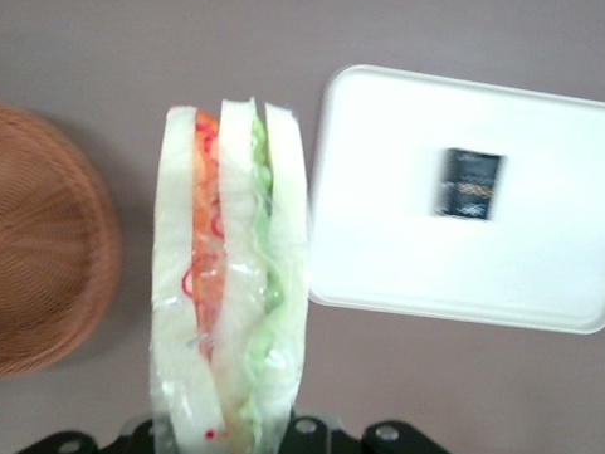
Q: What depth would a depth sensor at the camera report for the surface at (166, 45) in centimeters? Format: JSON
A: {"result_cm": 51.1}
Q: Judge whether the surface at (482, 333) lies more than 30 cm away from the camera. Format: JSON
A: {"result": true}
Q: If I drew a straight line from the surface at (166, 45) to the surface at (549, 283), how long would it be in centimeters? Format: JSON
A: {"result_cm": 51.0}
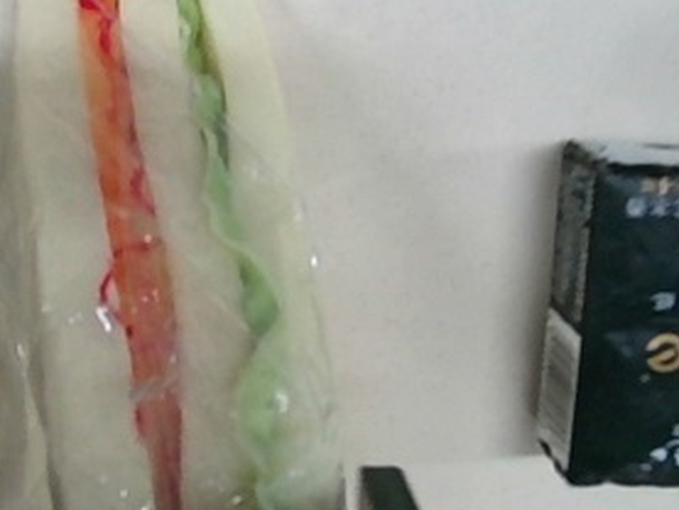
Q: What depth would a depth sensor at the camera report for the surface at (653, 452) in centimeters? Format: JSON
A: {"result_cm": 21.9}
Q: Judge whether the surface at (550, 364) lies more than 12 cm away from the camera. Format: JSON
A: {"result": true}
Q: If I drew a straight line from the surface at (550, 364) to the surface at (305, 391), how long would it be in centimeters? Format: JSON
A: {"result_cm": 9.0}
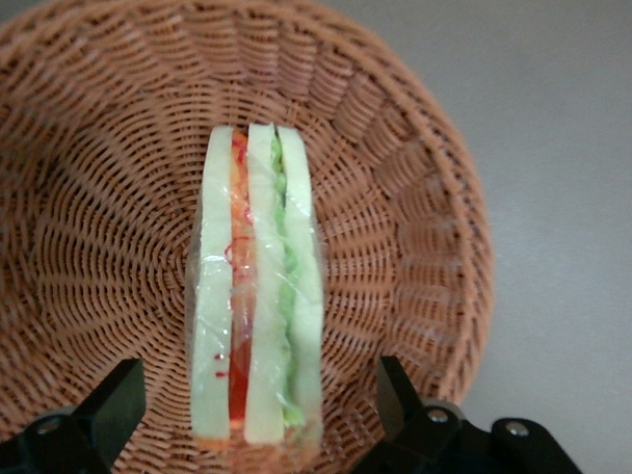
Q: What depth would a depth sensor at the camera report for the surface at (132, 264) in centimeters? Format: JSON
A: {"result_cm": 23.7}
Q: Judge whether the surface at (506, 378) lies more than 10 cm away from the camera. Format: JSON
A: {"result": true}
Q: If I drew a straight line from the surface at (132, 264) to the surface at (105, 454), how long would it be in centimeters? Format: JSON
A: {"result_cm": 14.0}
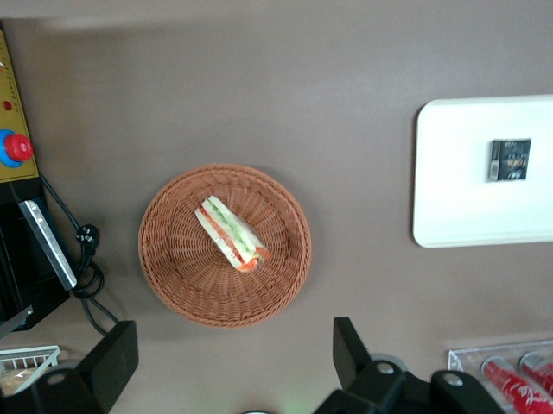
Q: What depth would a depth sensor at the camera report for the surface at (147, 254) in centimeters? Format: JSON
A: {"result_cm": 56.9}
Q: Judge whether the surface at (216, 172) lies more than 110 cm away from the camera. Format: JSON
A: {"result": false}
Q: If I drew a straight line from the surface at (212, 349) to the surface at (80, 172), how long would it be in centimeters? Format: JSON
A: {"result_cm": 41.8}
